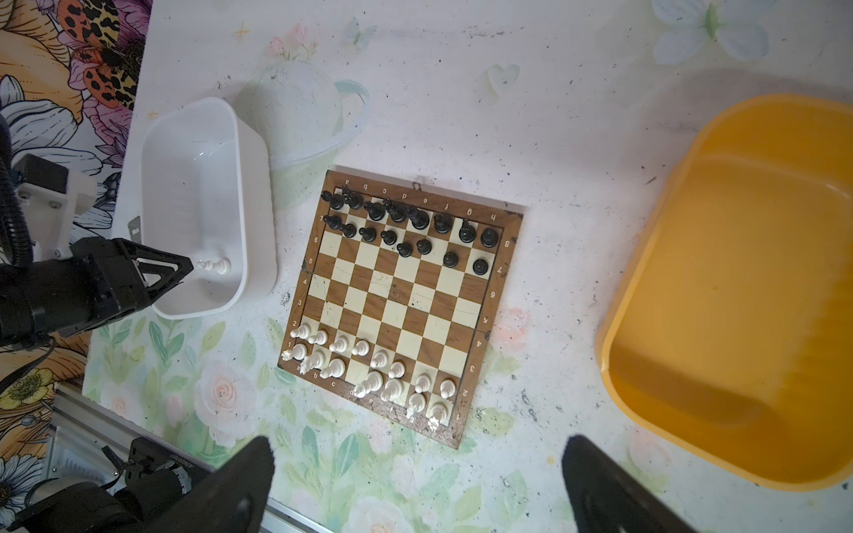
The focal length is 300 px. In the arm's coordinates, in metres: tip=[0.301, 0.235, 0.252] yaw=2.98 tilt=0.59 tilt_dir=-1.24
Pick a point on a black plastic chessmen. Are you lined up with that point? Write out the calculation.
Black plastic chessmen: pixel (490, 236)
Spot straight below the gripper: (480, 342)
Gap right in the picture ≈ 0.012 m
Gap up in the picture ≈ 0.102 m
Picture right, in the arm's axes = (cos(yaw), sin(yaw)) = (cos(2.98), sin(2.98)) = (-0.987, 0.161)
Picture up, in the arm's axes = (-sin(yaw), cos(yaw)) = (-0.161, -0.987)
Move = gap right × picture right + gap up × picture up = 0.012 × (-0.987, 0.161) + 0.102 × (-0.161, -0.987) = (-0.028, -0.099) m
Goal = tip + move = (0.301, 0.235) + (-0.028, -0.099) = (0.273, 0.136) m
Length of the move = √((-0.028)² + (-0.099)²) = 0.103 m
Lined up (within 0.02 m)? 0.103 ≥ 0.02, so no
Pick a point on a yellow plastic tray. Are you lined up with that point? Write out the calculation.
Yellow plastic tray: pixel (724, 343)
Spot straight below the gripper: (480, 342)
Gap right in the picture ≈ 0.211 m
Gap up in the picture ≈ 0.008 m
Picture right, in the arm's axes = (cos(yaw), sin(yaw)) = (cos(2.98), sin(2.98)) = (-0.987, 0.161)
Picture up, in the arm's axes = (-sin(yaw), cos(yaw)) = (-0.161, -0.987)
Move = gap right × picture right + gap up × picture up = 0.211 × (-0.987, 0.161) + 0.008 × (-0.161, -0.987) = (-0.210, 0.026) m
Goal = tip + move = (0.301, 0.235) + (-0.210, 0.026) = (0.091, 0.261) m
Length of the move = √((-0.210)² + 0.026²) = 0.212 m
Lined up (within 0.02 m)? 0.212 ≥ 0.02, so no
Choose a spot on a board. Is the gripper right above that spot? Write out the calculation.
Board: pixel (407, 304)
Spot straight below the gripper: (480, 342)
Gap right in the picture ≈ -0.080 m
Gap up in the picture ≈ 0.037 m
Picture right, in the arm's axes = (cos(yaw), sin(yaw)) = (cos(2.98), sin(2.98)) = (-0.987, 0.161)
Picture up, in the arm's axes = (-sin(yaw), cos(yaw)) = (-0.161, -0.987)
Move = gap right × picture right + gap up × picture up = -0.080 × (-0.987, 0.161) + 0.037 × (-0.161, -0.987) = (0.073, -0.049) m
Goal = tip + move = (0.301, 0.235) + (0.073, -0.049) = (0.374, 0.186) m
Length of the move = √(0.073² + (-0.049)²) = 0.088 m
Lined up (within 0.02 m)? 0.088 ≥ 0.02, so no
